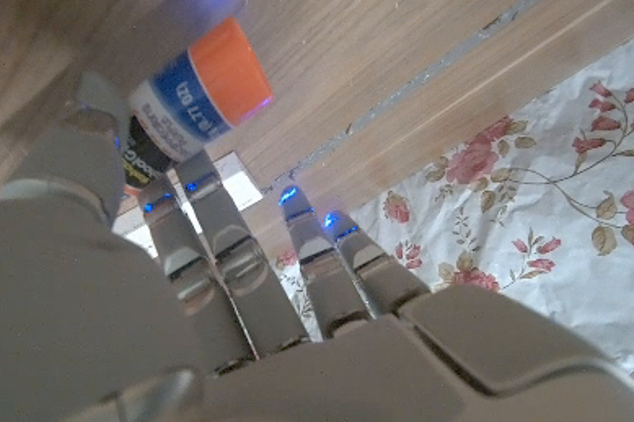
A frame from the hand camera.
Measure the width of the orange cap from the image. I need it in cm. Number only.
=> 1.7
Let me know the depth of the orange cap. I need it in cm. Number only.
=> 10.7
